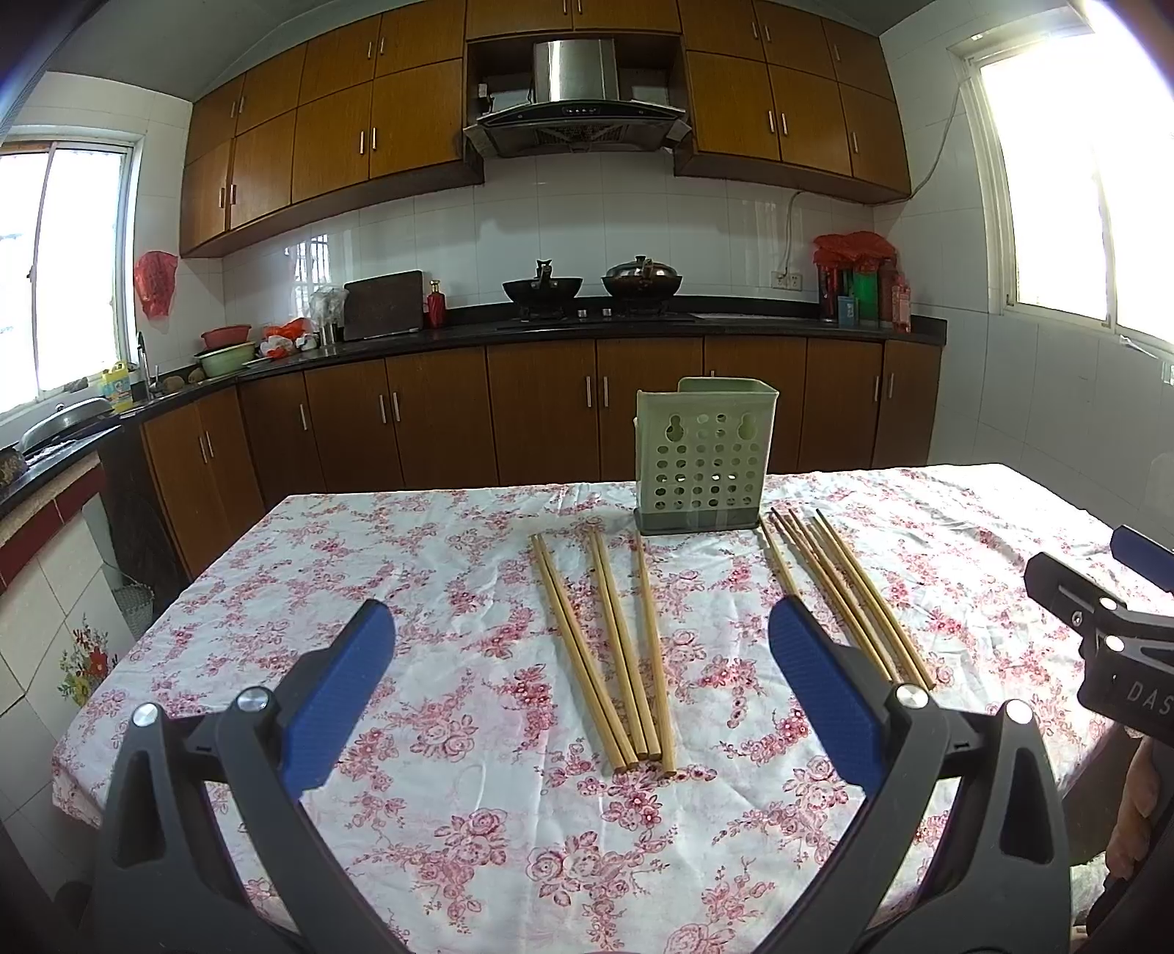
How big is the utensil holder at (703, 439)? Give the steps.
True size ≈ 15.5 cm
Opposite edges: (706, 377), (706, 530)
Size in pixels = 530 - 377 = 153 px
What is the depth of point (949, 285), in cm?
133.7
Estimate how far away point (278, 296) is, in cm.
187.5
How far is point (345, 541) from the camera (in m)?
0.439
